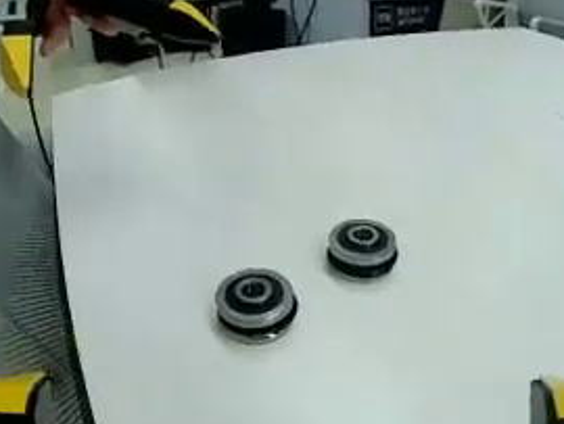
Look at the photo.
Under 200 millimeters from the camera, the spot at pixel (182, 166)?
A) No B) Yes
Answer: A)
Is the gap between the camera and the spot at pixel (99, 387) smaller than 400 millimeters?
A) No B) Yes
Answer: B)
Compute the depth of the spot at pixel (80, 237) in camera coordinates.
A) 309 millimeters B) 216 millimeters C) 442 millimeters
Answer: A)
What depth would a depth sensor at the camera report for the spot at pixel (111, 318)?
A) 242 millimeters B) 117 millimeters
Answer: A)
